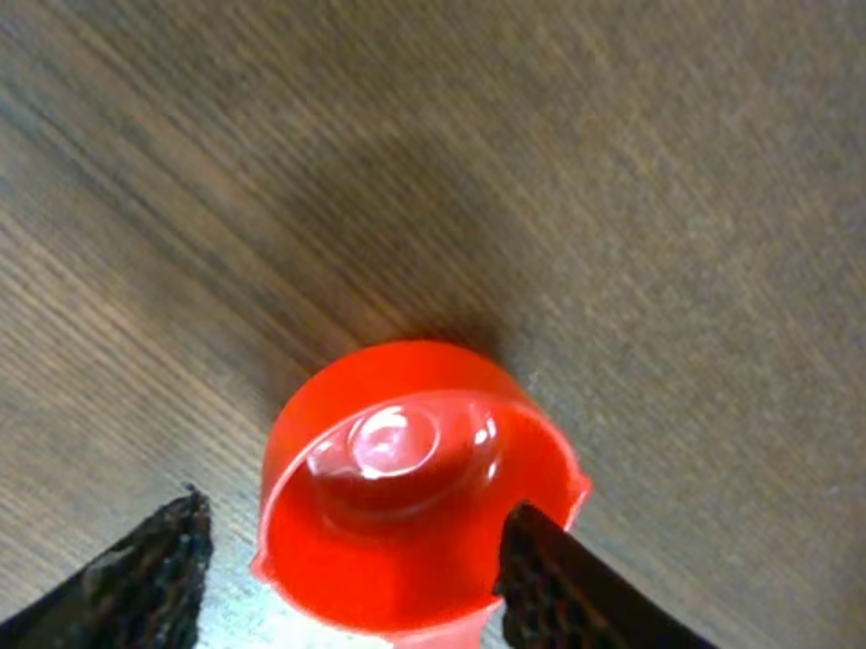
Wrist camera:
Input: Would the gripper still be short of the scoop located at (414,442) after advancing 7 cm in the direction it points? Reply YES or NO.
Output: NO
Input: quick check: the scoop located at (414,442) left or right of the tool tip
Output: I'm going with right.
